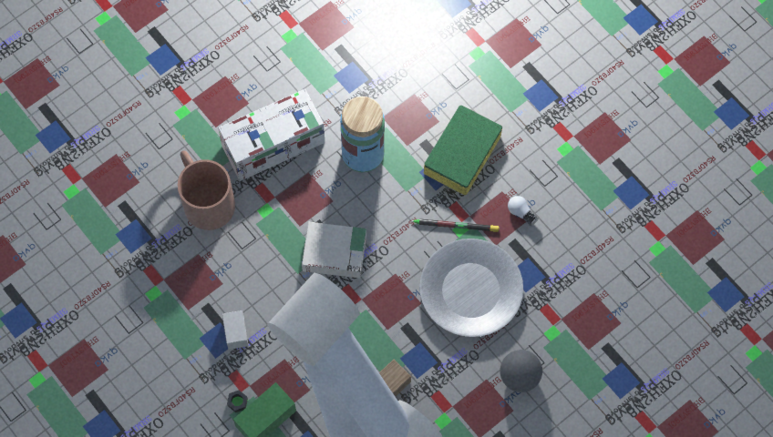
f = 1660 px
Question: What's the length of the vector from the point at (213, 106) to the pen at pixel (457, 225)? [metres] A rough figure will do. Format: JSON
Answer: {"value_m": 0.4}

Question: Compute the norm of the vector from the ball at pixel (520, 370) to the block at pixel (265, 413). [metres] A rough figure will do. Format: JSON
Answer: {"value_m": 0.4}

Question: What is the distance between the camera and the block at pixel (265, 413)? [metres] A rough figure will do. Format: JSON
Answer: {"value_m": 2.3}

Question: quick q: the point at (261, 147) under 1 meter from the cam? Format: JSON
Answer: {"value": false}

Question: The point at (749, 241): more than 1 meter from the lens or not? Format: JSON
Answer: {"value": true}

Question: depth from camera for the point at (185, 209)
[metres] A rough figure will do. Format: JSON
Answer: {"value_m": 2.4}

